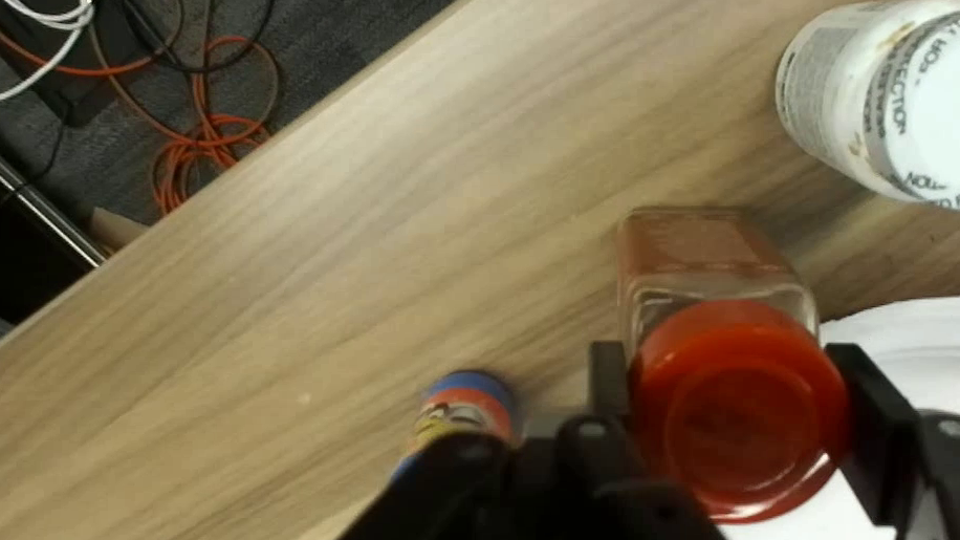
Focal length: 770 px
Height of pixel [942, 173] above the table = 8cm
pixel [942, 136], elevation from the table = 8cm
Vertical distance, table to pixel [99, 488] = 0cm
